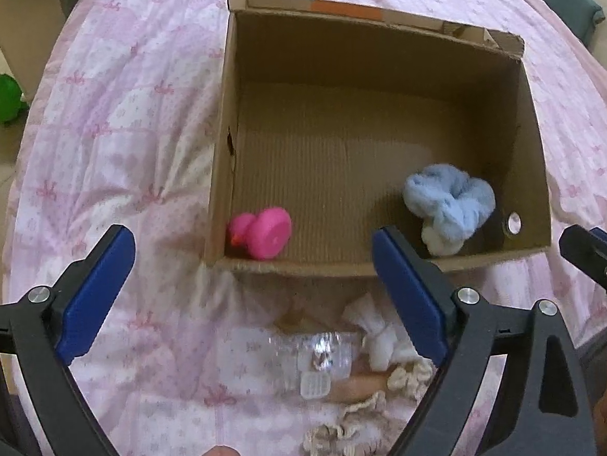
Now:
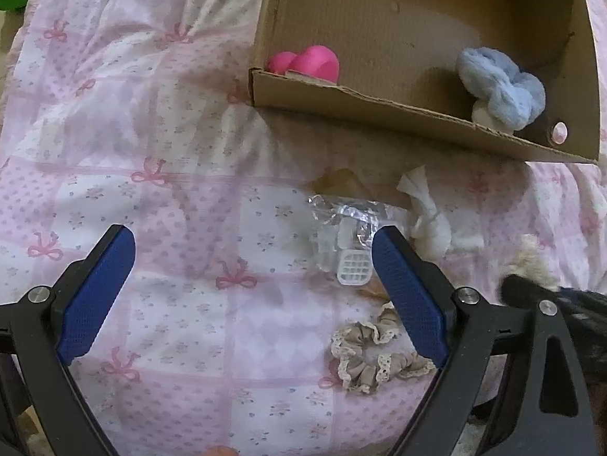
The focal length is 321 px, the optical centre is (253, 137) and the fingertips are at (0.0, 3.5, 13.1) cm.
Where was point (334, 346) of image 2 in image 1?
[306, 442]
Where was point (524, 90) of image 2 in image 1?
[471, 200]
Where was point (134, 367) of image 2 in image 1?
out of view
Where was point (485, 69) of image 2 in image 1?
[427, 196]
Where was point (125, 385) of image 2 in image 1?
out of view
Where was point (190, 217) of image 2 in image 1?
[178, 356]
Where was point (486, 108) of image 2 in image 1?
[432, 227]
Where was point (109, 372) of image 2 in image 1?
out of view
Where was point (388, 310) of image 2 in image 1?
[349, 412]
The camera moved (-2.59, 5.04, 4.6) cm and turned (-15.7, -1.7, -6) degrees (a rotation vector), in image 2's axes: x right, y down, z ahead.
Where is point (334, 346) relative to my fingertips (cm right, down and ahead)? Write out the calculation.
Match in image 1: (306, 442)
Lens distortion: too large to triangulate
Estimated depth ≈ 16.0 cm
Right of the camera ≈ 4.9 cm
Down from the camera ≈ 12.6 cm
Offset = (right, down, depth) - fingertips = (4.9, 12.6, 16.0) - (0.0, 3.5, 13.1) = (4.9, 9.1, 2.9) cm
Would the fingertips close on that exact spot? no
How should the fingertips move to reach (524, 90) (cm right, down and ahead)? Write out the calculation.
Match in image 1: (471, 200)
Lens distortion: too large to triangulate
Estimated depth ≈ 19.2 cm
Right of the camera ≈ 22.3 cm
Down from the camera ≈ -3.9 cm
Offset = (right, down, depth) - fingertips = (22.3, -3.9, 19.2) - (0.0, 3.5, 13.1) = (22.3, -7.4, 6.1) cm
Would the fingertips close on that exact spot? no
